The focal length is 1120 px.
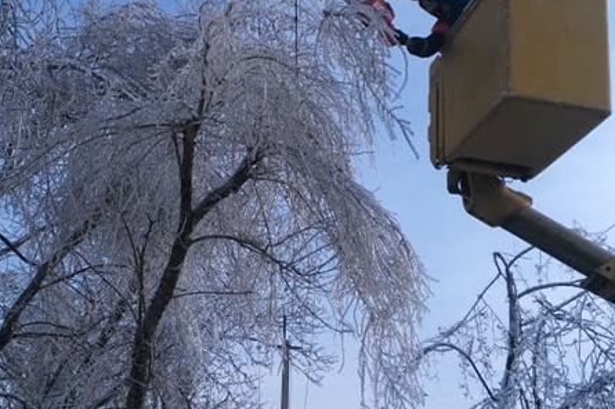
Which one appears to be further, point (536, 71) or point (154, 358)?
point (154, 358)

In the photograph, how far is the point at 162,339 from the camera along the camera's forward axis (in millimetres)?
7411

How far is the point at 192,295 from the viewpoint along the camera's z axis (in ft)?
23.8

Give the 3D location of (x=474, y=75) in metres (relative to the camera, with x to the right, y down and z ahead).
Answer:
(0.80, -0.62, 5.37)

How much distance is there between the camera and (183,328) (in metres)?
7.40

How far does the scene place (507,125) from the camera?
17.1 feet

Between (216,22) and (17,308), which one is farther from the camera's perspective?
(17,308)

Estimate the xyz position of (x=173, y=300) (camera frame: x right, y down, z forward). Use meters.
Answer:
(-0.86, 0.62, 7.16)

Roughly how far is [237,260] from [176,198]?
64cm

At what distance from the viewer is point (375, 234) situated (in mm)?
5803

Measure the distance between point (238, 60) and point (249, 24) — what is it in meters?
0.39

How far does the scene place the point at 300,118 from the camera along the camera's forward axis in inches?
221

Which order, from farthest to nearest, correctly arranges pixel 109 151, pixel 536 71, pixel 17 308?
pixel 17 308, pixel 109 151, pixel 536 71

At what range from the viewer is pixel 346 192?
5736mm

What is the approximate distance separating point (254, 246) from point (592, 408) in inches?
130

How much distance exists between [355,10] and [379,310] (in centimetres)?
155

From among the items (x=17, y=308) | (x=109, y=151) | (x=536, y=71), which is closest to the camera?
(x=536, y=71)

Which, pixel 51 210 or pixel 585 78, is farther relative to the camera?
pixel 51 210

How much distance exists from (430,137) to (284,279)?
1261mm

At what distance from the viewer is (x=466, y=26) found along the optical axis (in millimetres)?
5547

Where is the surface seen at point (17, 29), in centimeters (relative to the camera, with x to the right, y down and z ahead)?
(-186, -112, 707)

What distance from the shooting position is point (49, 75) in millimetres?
6987

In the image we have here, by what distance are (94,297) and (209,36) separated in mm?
2763
